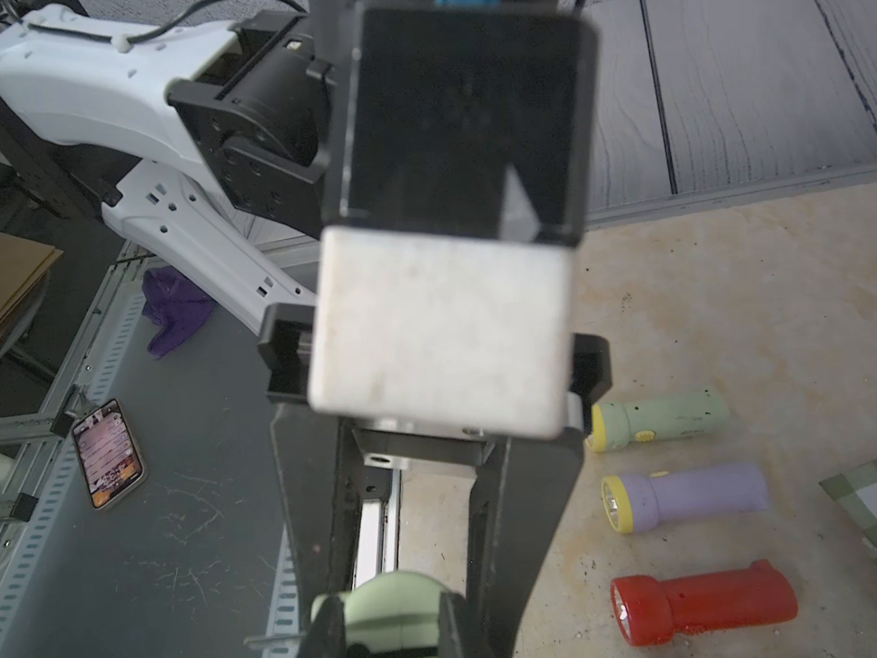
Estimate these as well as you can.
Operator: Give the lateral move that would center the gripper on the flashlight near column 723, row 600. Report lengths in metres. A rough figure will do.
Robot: right 0.24 m
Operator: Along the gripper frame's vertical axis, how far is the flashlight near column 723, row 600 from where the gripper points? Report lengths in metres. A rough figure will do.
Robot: down 0.22 m
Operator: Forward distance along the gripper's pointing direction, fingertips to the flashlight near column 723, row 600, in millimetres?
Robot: about 164 mm
